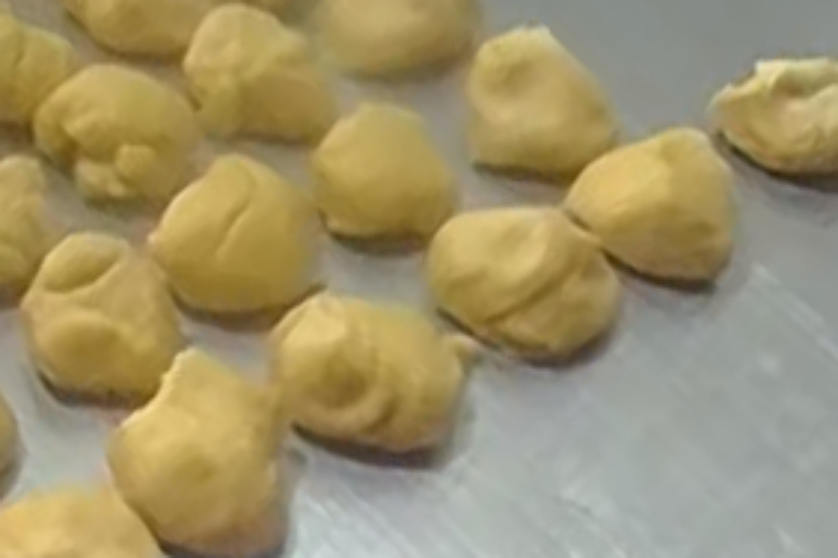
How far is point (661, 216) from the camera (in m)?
0.438
